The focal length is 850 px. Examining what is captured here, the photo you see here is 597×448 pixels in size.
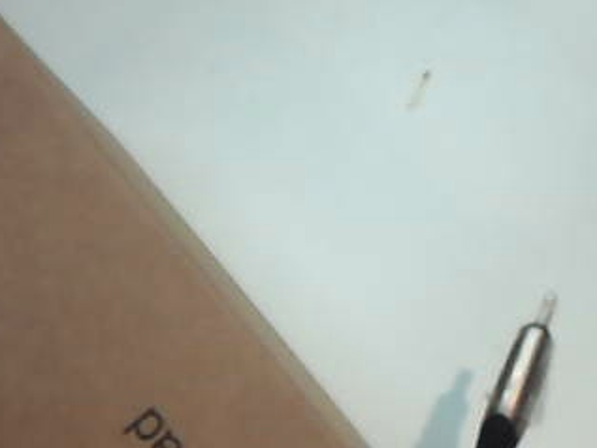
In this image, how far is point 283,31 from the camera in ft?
0.86

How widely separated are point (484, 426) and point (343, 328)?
0.277ft

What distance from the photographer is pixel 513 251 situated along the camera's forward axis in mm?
225

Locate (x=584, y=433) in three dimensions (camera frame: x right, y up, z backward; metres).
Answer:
(0.071, -0.052, -0.204)

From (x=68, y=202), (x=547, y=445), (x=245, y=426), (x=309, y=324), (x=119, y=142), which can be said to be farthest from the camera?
(x=119, y=142)

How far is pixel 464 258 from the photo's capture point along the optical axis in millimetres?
227

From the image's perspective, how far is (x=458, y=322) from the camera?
0.725 ft

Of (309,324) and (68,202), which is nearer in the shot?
(68,202)

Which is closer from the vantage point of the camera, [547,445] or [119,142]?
[547,445]

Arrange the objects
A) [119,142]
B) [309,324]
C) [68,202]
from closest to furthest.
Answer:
[68,202]
[309,324]
[119,142]

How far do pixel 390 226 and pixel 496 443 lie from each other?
10.0 cm

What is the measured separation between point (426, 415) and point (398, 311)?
29 millimetres

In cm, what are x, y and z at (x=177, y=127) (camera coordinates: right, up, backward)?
(-3.5, 2.8, -25.8)

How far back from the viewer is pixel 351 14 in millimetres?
261

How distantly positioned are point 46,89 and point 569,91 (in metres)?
0.14

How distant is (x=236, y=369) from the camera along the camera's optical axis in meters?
0.16

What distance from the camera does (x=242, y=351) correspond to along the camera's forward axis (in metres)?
0.16

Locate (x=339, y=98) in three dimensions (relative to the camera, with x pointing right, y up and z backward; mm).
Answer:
(12, 36, -252)

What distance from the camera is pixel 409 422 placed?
0.702 ft

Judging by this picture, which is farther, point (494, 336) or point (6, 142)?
point (494, 336)

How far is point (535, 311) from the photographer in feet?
0.71

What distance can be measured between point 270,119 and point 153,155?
0.04 m

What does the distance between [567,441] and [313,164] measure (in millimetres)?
103
